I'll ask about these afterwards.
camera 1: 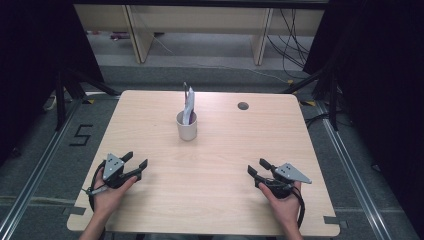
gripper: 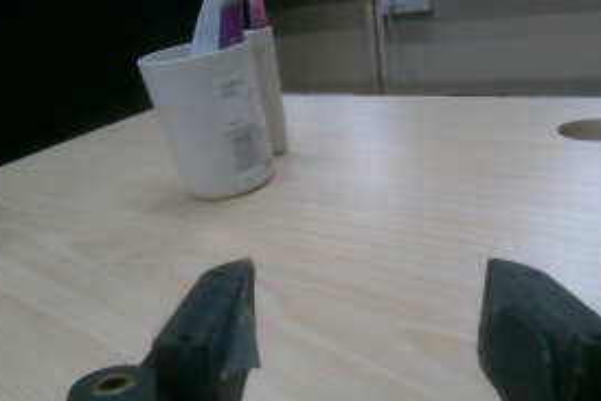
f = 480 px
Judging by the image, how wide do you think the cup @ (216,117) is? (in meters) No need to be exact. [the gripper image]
0.07 meters
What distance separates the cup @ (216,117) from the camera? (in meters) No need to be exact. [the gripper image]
0.31 meters
